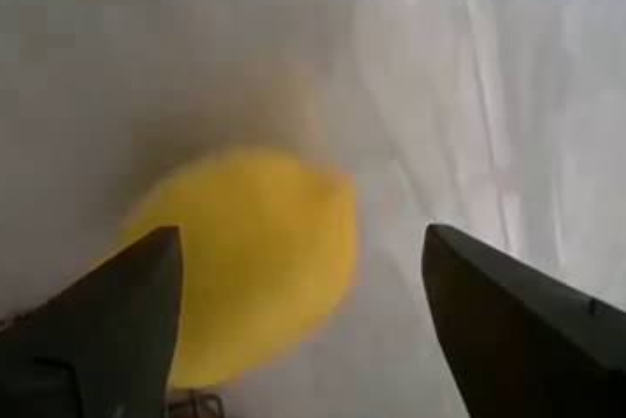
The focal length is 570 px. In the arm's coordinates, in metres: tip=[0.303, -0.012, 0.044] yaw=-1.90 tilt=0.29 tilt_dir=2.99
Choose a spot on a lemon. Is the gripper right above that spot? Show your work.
Lemon: pixel (248, 260)
Where the gripper would land: (283, 156)
Gap right in the image ≈ -0.010 m
Gap up in the image ≈ -0.015 m
Image right, in the arm's axes = (cos(yaw), sin(yaw)) = (cos(-1.90), sin(-1.90)) = (-0.323, -0.946)
Image up, in the arm's axes = (-sin(yaw), cos(yaw)) = (0.946, -0.323)
Move = gap right * image right + gap up * image up = -0.010 * (-0.323, -0.946) + (-0.015) * (0.946, -0.323) = (-0.011, 0.014) m
New position = tip + move = (0.303, -0.012) + (-0.011, 0.014) = (0.292, 0.002) m
Distance to move = sqrt((-0.011)^2 + 0.014^2) = 0.018 m
Lined up (within 0.02 m)? 0.018 < 0.02, so yes
